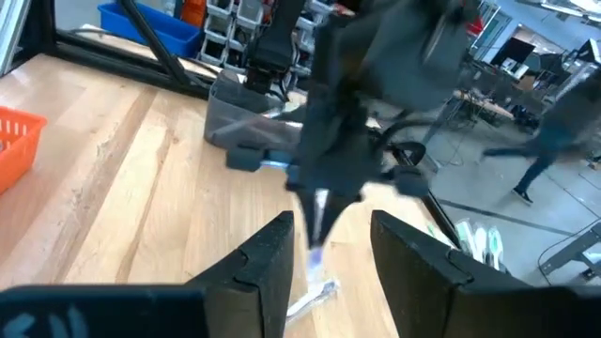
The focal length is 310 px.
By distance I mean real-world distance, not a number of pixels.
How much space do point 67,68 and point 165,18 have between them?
1.913 m

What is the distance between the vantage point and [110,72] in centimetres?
53.1

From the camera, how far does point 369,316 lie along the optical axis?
0.352m

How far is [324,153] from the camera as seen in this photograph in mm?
216

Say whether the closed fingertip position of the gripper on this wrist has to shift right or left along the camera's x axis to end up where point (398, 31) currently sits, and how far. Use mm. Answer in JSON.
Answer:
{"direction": "right", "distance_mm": 44}

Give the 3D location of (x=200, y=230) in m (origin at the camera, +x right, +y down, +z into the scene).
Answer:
(-0.119, 0.071, 0.353)

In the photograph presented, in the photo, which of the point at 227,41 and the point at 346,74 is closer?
the point at 346,74

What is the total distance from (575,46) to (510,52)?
1110mm

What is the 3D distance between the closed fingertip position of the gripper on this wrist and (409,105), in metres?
0.105

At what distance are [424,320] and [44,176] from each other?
0.404 m

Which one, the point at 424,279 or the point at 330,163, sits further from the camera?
the point at 330,163

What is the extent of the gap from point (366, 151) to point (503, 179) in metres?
4.197

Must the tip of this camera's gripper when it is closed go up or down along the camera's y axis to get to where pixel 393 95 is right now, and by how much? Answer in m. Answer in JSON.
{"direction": "up", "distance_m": 0.063}

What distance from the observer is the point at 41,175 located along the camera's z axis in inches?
12.83

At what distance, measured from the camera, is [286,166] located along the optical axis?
0.930 ft

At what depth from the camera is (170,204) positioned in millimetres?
366

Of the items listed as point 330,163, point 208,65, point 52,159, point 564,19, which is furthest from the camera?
point 564,19

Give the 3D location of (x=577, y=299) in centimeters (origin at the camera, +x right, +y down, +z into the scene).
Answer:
(3.1, 1.5, 3.4)

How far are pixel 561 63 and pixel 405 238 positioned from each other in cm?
628.3

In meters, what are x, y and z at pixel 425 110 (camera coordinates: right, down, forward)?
(0.075, -0.036, 0.183)

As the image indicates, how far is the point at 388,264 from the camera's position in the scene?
8.7 cm

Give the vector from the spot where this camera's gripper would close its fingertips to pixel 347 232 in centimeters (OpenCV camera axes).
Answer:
(5.9, 7.5, 34.6)

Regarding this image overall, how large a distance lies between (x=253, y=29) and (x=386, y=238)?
7.136 feet

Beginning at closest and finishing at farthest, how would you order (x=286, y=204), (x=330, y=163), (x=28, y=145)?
(x=330, y=163)
(x=28, y=145)
(x=286, y=204)

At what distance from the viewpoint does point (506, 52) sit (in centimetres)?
468.5

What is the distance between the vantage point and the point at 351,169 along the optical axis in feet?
0.726

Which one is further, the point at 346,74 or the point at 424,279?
the point at 346,74
